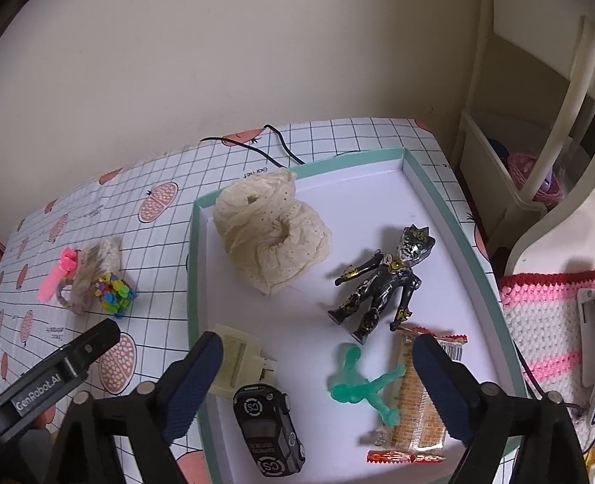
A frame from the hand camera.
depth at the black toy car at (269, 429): 121 millimeters
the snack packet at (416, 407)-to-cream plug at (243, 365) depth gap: 35 millimeters
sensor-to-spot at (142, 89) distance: 317 millimeters
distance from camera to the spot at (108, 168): 432 millimeters
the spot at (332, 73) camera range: 321 millimeters
